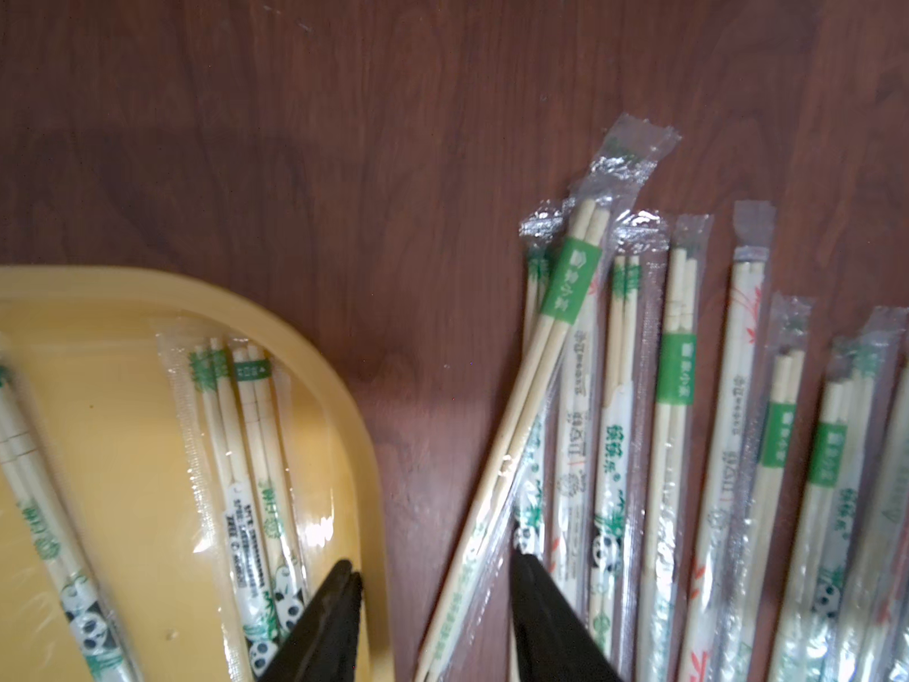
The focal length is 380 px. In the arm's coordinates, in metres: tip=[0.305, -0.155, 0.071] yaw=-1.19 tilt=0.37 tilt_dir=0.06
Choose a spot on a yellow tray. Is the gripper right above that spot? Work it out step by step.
Yellow tray: at (150, 555)
Where the gripper would land: (424, 466)
Error right in the picture ≈ -0.106 m
Error up in the picture ≈ -0.030 m
Picture right, in the arm's axes = (cos(yaw), sin(yaw)) = (cos(-1.19), sin(-1.19)) = (0.372, -0.928)
Picture up, in the arm's axes = (-sin(yaw), cos(yaw)) = (0.928, 0.372)
Move = error right * picture right + error up * picture up = -0.106 * (0.372, -0.928) + (-0.030) * (0.928, 0.372) = (-0.067, 0.087) m
Target = tip + move = (0.305, -0.155) + (-0.067, 0.087) = (0.238, -0.068) m
Length of the move = sqrt((-0.067)^2 + 0.087^2) = 0.110 m
Lined up (within 0.02 m)? 0.110 >= 0.02, so no
